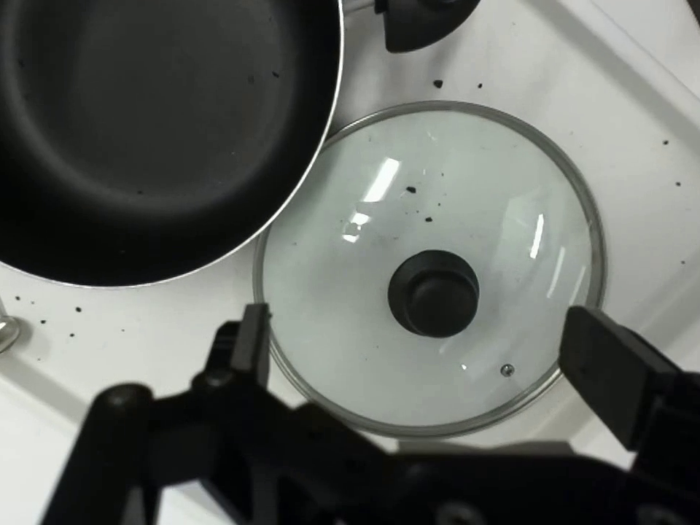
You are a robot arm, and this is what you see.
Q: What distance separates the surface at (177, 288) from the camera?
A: about 0.393 meters
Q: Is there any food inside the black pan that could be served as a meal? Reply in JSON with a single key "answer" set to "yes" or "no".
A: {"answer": "no"}
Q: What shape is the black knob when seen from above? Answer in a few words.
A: Round
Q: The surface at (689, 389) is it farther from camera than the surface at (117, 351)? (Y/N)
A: N
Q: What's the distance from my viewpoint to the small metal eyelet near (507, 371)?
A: about 0.423 meters
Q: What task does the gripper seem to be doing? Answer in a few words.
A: Reaching for a pan lid
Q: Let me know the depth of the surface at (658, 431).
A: about 0.098 meters
